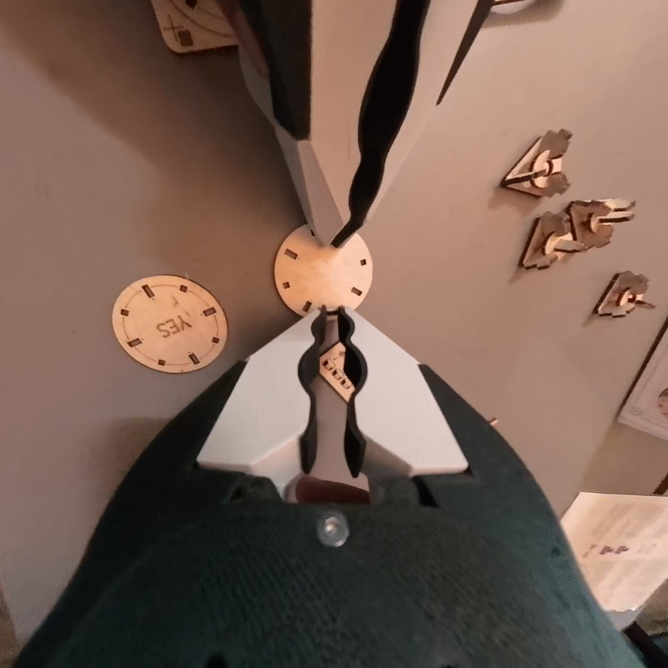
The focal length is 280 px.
### Is the distance from the camera to the spot at pixel 534,141 smaller than the distance from the camera to the spot at pixel 77,257? (yes/no)
No.

### Is the spot at pixel 319,82 more in the foreground than the spot at pixel 471,76? (yes/no)
Yes.

### Measure how much further back the spot at pixel 639,338 is relative to the spot at pixel 351,639. (Unit: cm) No need to be exact. Just the number.
18

### The spot at pixel 471,76 to the spot at pixel 540,318, how far (cm)? No need to be exact. Just the number.
15

### Give me the range from the camera to the spot at pixel 540,318. (Unit: cm) No need to be exact. Just the number.
19

### How far do you reckon the spot at pixel 351,639 is from the spot at pixel 639,338 (cm)? No need to be exact. Just the number.
30

